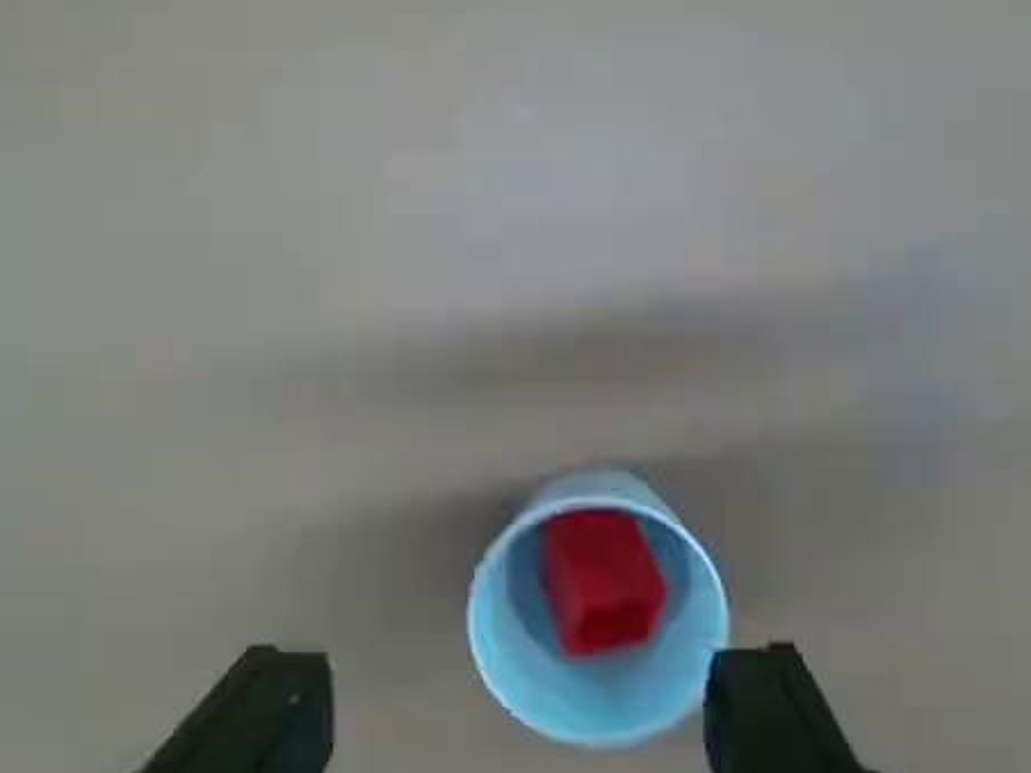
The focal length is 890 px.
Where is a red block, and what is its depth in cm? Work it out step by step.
Pixel: (603, 573)
Edge pixels: (548, 593), (656, 562)
Apparent span = √((656 - 548)² + (593 - 562)²) = 112 px
Real span ≈ 3.9 cm
Distance = focal length × real span / apparent span = 890 × 3.9 / 112 = 31.0 cm
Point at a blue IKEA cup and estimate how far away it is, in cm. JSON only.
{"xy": [617, 698], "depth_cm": 28.6}
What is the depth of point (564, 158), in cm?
32.0
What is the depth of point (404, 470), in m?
0.34
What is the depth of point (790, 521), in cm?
33.9
